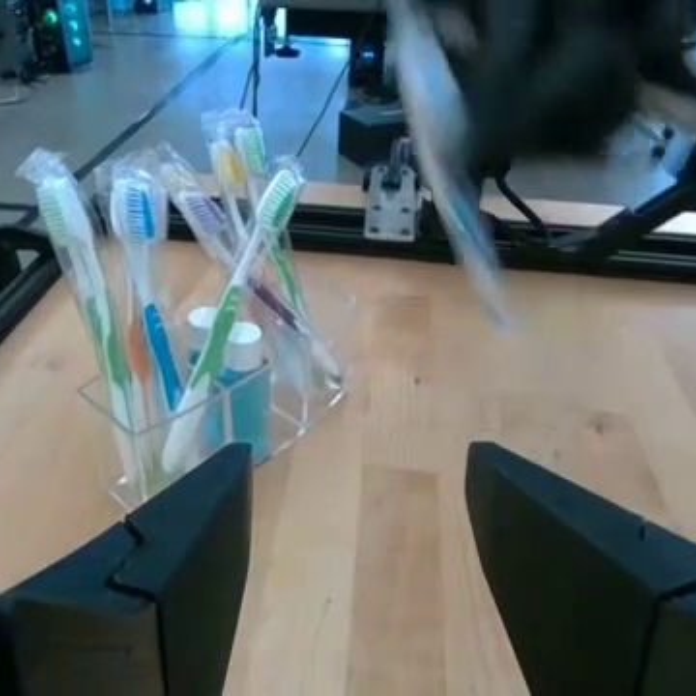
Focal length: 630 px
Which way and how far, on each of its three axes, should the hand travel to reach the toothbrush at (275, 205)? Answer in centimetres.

Left by 2.3 cm / up by 1.7 cm / forward by 23.0 cm

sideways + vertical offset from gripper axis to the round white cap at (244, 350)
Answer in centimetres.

Left by 4.1 cm / down by 6.3 cm

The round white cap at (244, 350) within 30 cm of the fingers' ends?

Yes

